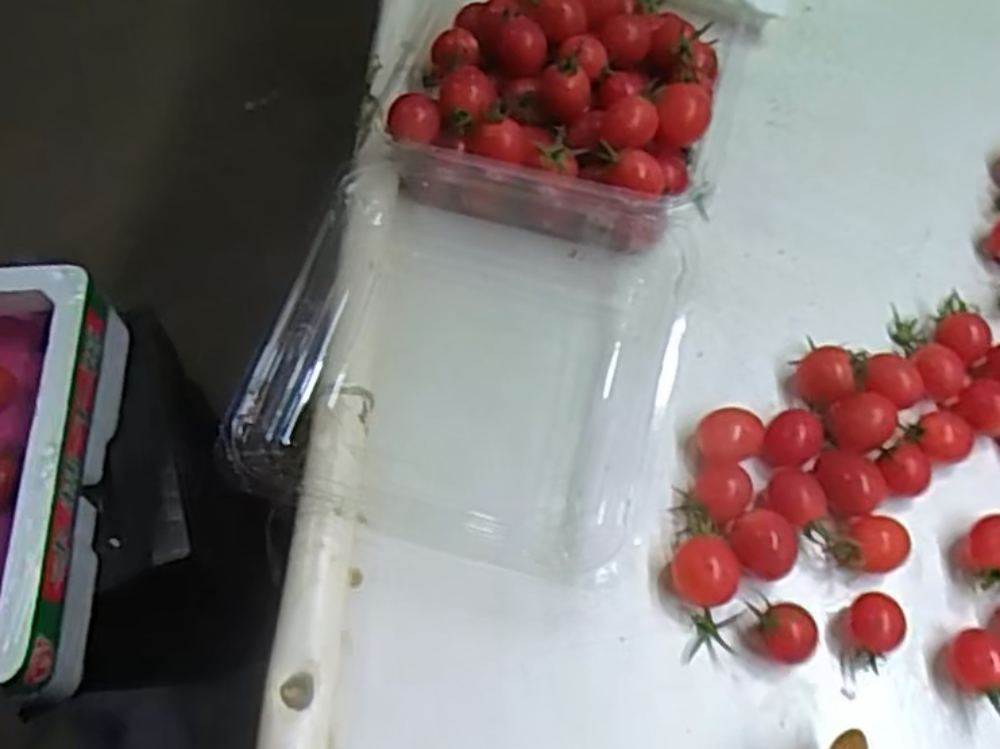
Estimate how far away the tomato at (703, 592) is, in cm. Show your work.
Endpoints: (702, 534), (726, 651)
Real size ≈ 5.0 cm
Apparent size = √((726 − 702)² + (651 − 534)²) = 119 px
Focal length ≈ 890 px
Depth = focal length × real size / apparent size = 890 × 5.0 / 119 = 37.4 cm
